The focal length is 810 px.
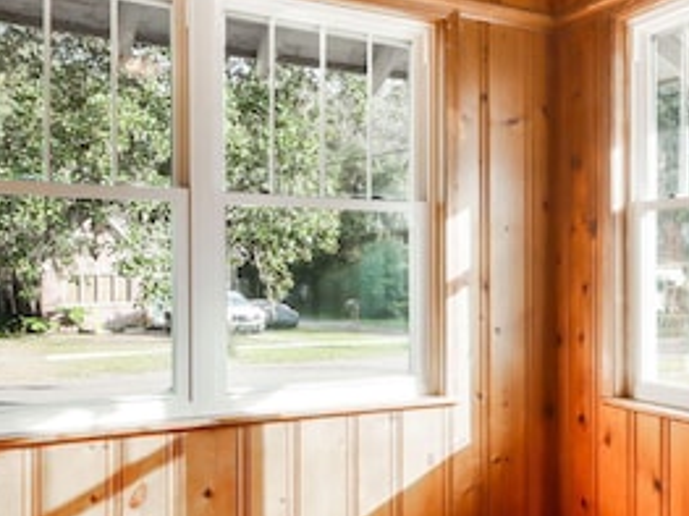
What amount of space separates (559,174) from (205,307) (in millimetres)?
1579

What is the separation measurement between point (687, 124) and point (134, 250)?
2026 millimetres

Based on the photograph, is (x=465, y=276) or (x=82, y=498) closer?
(x=82, y=498)

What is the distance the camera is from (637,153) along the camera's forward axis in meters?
3.08

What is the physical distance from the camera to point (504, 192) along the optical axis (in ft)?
11.0

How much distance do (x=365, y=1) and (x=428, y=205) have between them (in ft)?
2.68

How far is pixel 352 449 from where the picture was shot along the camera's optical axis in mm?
3059

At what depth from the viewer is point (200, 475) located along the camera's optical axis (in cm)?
285

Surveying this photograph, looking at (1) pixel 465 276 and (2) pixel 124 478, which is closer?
(2) pixel 124 478

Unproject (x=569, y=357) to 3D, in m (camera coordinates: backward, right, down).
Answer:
(-3.34, 0.97, 0.43)

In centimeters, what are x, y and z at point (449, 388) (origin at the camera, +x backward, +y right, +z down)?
(-324, 43, 53)

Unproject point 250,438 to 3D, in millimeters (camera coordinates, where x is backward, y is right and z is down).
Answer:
(-2911, -310, 633)

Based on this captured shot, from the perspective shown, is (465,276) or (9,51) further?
(465,276)

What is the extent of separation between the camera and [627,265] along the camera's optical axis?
10.1 feet

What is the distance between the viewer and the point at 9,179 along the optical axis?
8.97ft

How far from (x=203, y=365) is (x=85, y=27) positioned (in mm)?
1182

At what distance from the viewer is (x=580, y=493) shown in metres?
3.27

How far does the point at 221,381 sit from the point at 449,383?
90 cm

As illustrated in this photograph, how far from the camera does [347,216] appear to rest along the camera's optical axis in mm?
3161

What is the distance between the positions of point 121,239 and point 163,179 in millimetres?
248

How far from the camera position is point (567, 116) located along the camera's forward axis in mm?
3387
